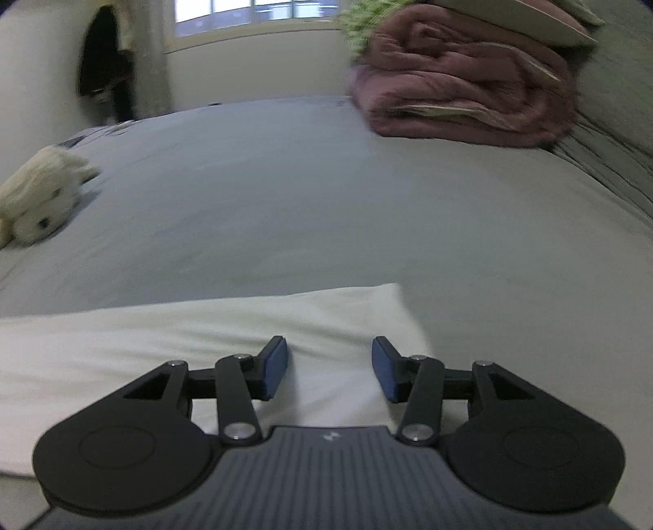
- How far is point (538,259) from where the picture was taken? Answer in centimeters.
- 21.1 cm
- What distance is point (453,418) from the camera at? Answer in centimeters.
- 11.0 cm
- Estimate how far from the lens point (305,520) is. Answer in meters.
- 0.034 m
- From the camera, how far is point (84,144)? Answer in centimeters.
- 83.5 cm
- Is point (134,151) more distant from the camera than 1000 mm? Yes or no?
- no
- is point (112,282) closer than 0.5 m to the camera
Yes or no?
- yes
